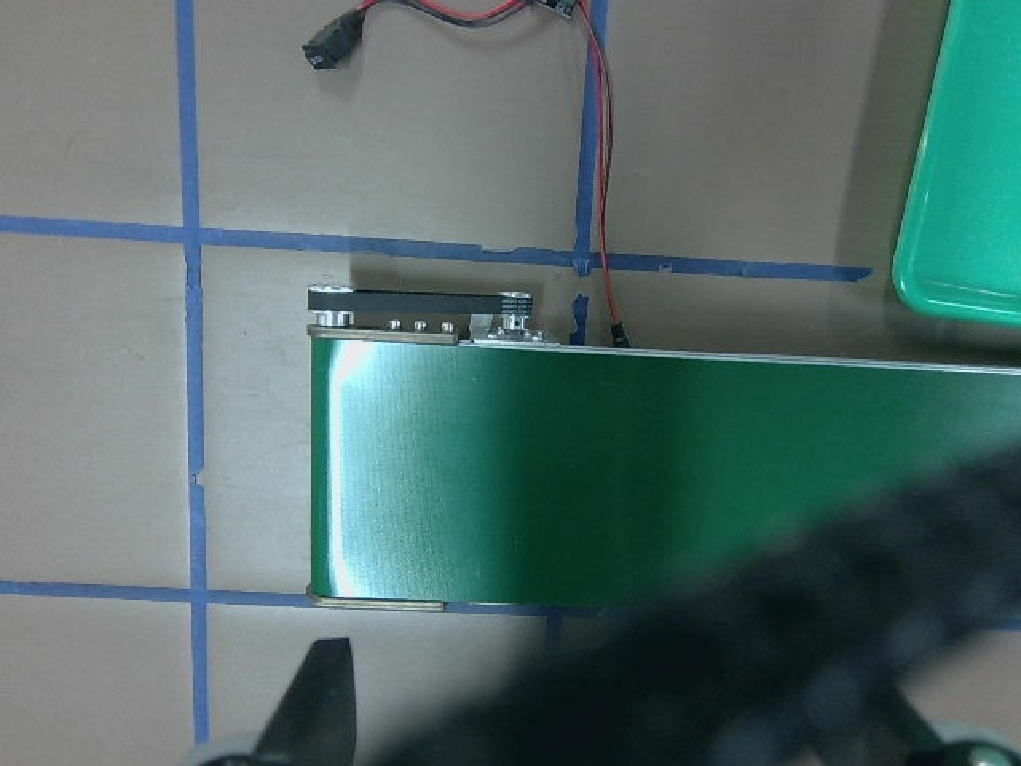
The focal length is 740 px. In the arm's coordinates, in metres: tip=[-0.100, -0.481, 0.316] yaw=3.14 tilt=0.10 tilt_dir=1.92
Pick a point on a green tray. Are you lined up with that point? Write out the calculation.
Green tray: pixel (959, 248)
Where the gripper would land: (522, 402)
Error right in the image ≈ 0.283 m
Error up in the image ≈ 0.079 m
Image right, in the arm's axes = (cos(yaw), sin(yaw)) = (cos(3.14), sin(3.14)) = (-1.000, 0.002)
Image up, in the arm's axes = (-sin(yaw), cos(yaw)) = (-0.002, -1.000)
Move = error right * image right + error up * image up = 0.283 * (-1.000, 0.002) + 0.079 * (-0.002, -1.000) = (-0.283, -0.078) m
Goal = tip + move = (-0.100, -0.481) + (-0.283, -0.078) = (-0.383, -0.559) m
Length of the move = sqrt((-0.283)^2 + (-0.078)^2) = 0.294 m
Lined up (within 0.02 m)? 0.294 >= 0.02, so no
